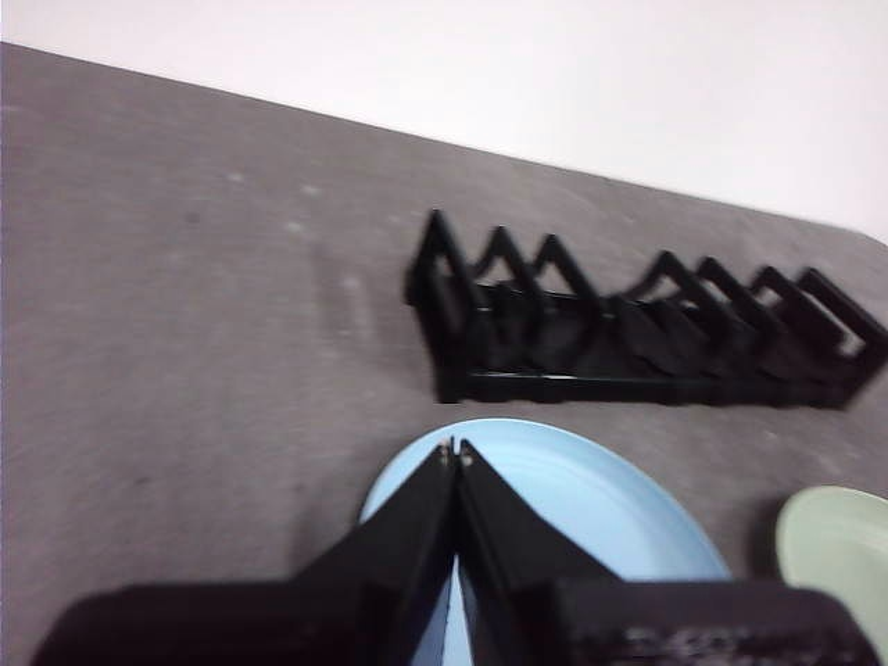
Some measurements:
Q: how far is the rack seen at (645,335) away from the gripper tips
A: 42.2 centimetres
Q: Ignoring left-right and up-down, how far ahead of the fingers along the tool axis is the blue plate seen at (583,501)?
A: 20.3 centimetres
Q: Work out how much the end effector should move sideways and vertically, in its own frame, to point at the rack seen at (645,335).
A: Right 15.9 centimetres, down 11.2 centimetres
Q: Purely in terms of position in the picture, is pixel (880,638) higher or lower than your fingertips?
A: Lower
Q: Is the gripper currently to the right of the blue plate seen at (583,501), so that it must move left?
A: No
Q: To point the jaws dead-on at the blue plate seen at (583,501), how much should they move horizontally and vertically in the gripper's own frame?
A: Right 7.7 centimetres, down 15.4 centimetres
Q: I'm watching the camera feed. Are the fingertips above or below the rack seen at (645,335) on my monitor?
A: Below
